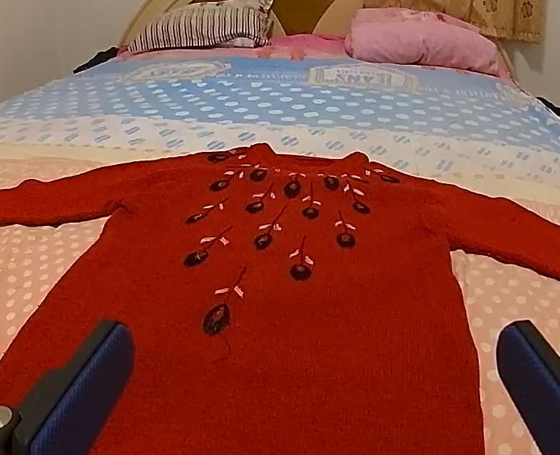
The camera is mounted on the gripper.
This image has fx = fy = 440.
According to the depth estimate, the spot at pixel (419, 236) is 43.0 cm from the camera.
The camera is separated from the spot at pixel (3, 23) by 174.6 cm.
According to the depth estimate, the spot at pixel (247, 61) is 138.5 cm from the camera.
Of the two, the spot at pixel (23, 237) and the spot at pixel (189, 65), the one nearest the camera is the spot at pixel (23, 237).
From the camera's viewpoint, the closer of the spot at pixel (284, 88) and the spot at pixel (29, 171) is the spot at pixel (29, 171).
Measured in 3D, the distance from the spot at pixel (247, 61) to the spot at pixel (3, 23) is 144.6 cm.
